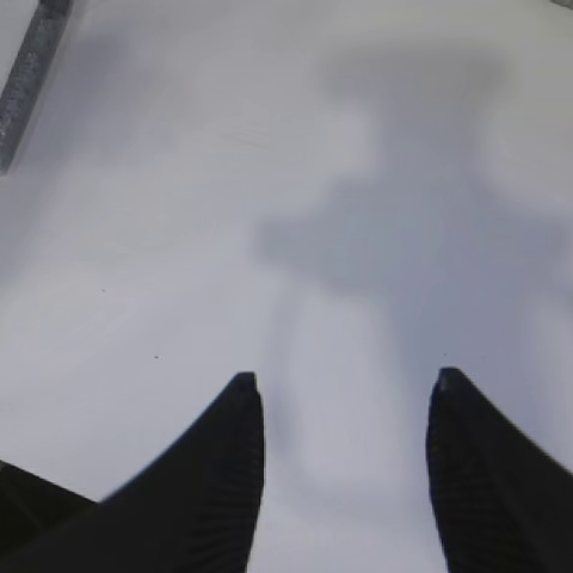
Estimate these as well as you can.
The gripper should point straight at the silver glitter glue tube at column 38, row 48. How far must it move in each in-plane direction in inches? A rough figure will do.
left 7; up 2

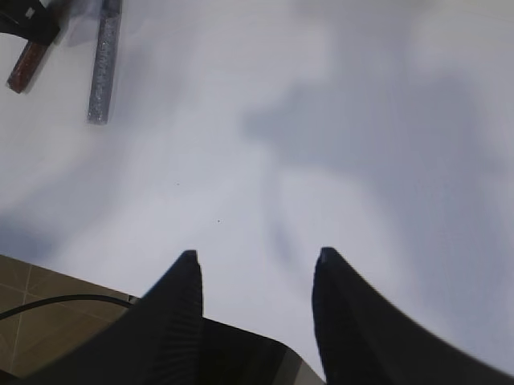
The gripper should point straight at the silver glitter glue tube at column 102, row 82. How far must it move in each in-plane direction in inches? A rough figure will do.
left 5; up 0

